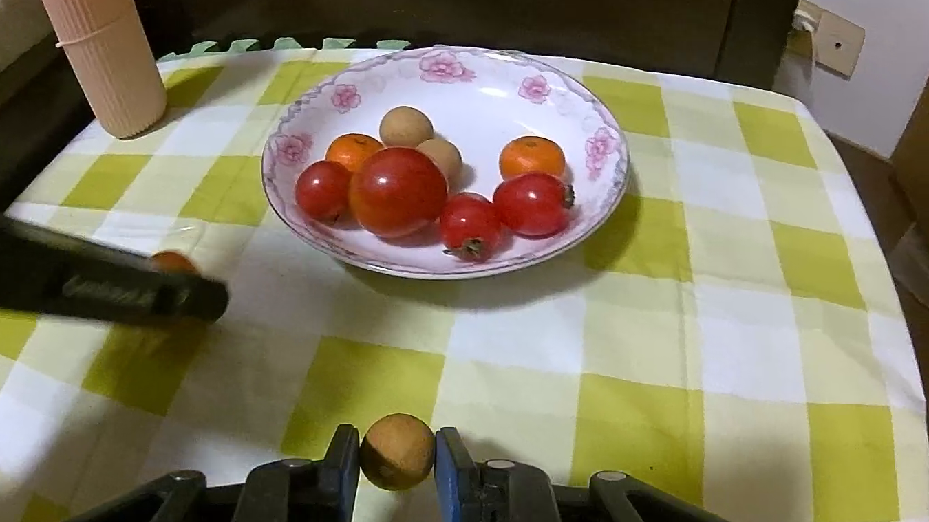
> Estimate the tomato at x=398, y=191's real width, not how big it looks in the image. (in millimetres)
It's about 42 millimetres across.
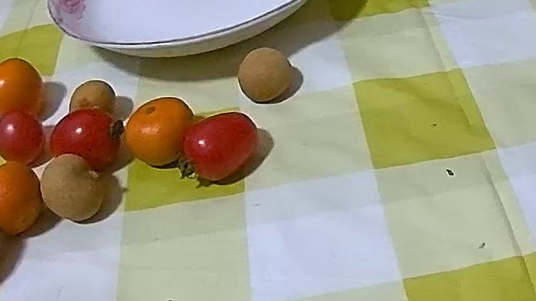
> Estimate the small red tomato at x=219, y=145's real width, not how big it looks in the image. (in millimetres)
It's about 31 millimetres across.
